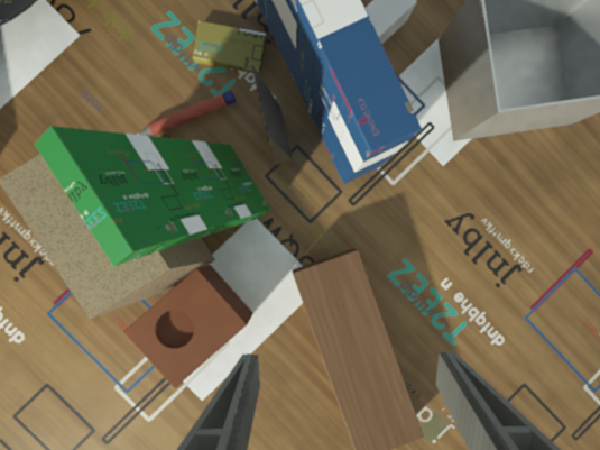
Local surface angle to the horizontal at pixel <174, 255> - 90 degrees
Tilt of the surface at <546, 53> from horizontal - 0 degrees
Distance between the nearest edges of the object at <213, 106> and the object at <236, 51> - 19 millimetres
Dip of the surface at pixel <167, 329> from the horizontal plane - 0 degrees
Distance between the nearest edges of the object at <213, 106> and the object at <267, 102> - 22 millimetres
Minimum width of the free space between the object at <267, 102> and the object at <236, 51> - 30 millimetres
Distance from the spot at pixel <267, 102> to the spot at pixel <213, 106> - 69 millimetres
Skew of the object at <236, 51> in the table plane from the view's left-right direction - 9 degrees
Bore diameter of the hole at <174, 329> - 27 millimetres
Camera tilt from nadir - 4 degrees
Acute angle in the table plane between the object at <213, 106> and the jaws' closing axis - 23 degrees
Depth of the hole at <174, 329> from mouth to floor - 6 millimetres
